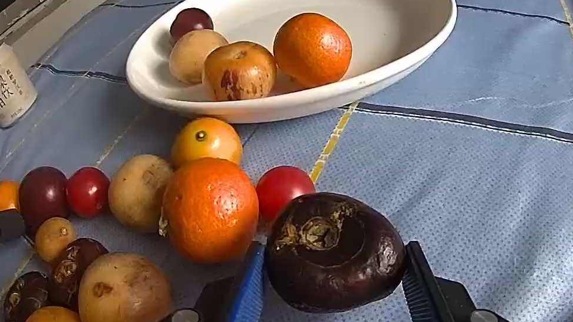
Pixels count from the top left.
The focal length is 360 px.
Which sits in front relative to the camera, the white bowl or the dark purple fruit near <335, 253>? The dark purple fruit
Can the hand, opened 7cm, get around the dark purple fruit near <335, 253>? Yes
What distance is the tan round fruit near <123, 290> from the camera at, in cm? 11.5cm
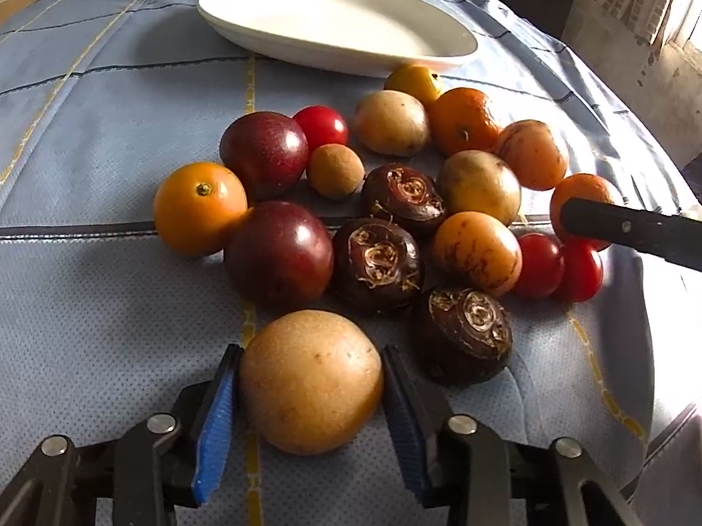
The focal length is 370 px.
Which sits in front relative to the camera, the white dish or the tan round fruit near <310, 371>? The tan round fruit
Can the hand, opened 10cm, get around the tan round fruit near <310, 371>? Yes
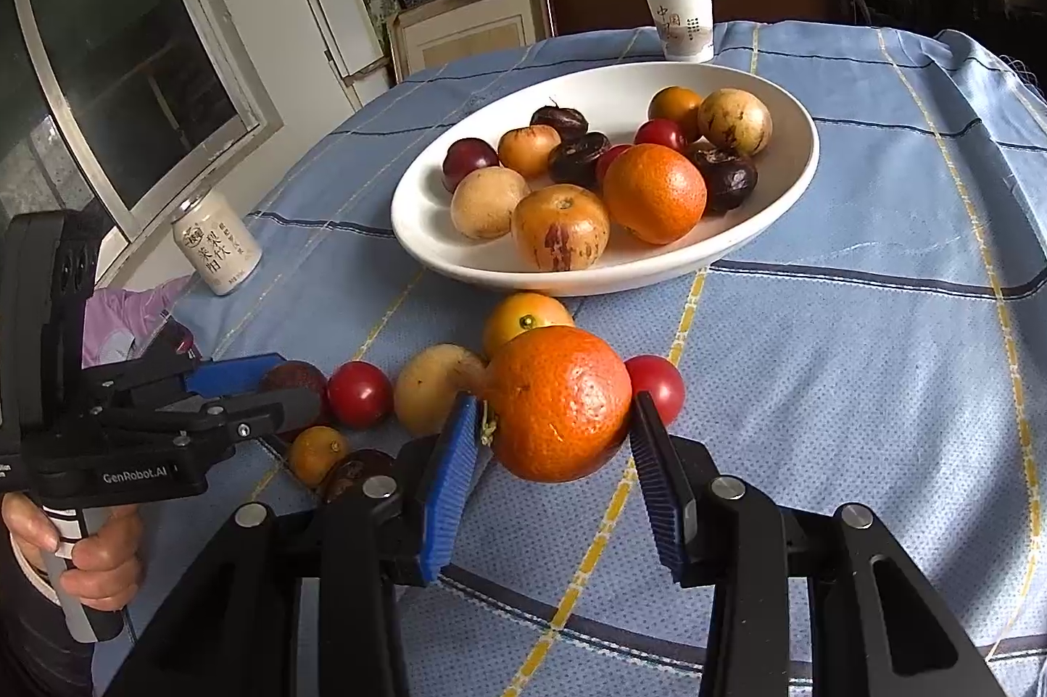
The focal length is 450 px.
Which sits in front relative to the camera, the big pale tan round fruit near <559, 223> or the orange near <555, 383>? The orange
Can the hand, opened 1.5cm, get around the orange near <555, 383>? No
